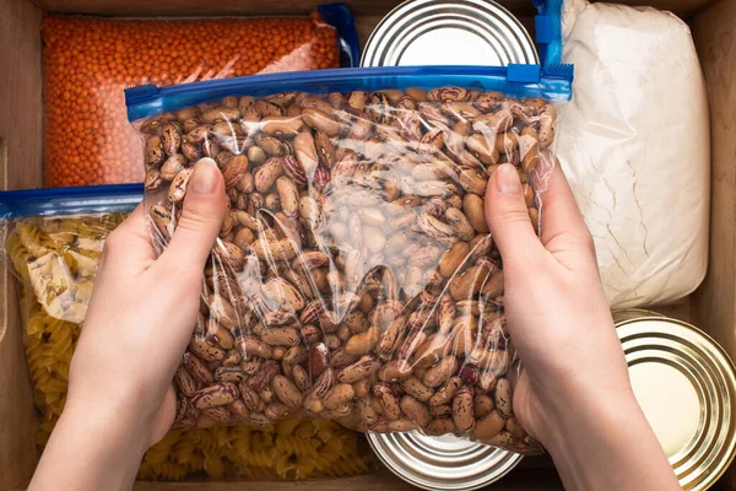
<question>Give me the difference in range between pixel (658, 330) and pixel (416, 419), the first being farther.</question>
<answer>0.095 metres</answer>
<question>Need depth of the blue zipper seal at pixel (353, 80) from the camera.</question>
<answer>0.578 metres</answer>
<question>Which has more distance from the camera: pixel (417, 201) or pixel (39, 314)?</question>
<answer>pixel (39, 314)</answer>
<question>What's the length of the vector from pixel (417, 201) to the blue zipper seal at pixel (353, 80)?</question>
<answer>0.084 metres</answer>
